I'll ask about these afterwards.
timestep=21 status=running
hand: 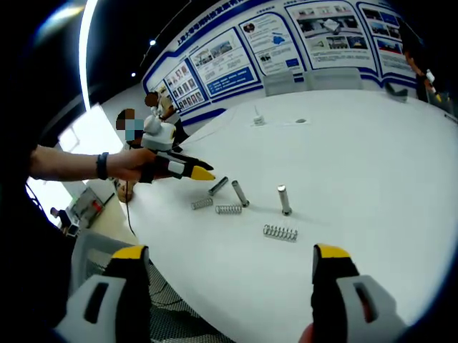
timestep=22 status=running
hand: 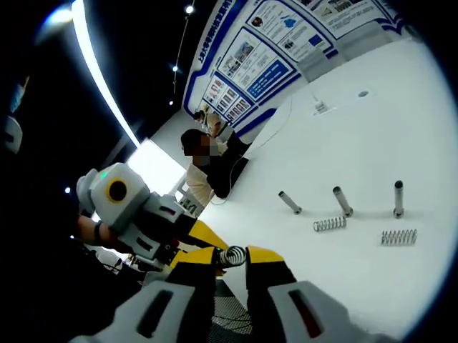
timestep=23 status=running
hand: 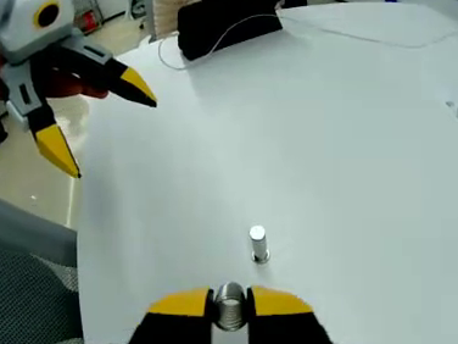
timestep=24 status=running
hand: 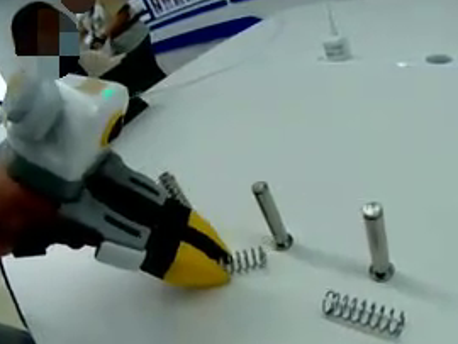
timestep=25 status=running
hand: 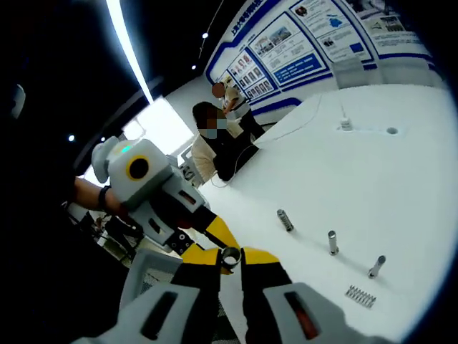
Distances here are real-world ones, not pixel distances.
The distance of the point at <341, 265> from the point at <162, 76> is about 449.3 cm.
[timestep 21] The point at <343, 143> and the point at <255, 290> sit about 37.1 cm from each other.
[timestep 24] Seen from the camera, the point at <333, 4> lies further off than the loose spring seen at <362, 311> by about 86.8 cm.
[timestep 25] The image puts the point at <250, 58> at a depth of 230.6 cm.
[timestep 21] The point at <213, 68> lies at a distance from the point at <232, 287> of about 292.2 cm.
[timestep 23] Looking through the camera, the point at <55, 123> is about 17.1 cm away.
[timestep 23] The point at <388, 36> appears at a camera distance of 44.7 cm.
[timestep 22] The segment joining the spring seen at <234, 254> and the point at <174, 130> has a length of 496.0 cm.
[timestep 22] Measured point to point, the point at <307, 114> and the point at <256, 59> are 210.9 cm apart.
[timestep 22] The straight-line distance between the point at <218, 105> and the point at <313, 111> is 340.1 cm.
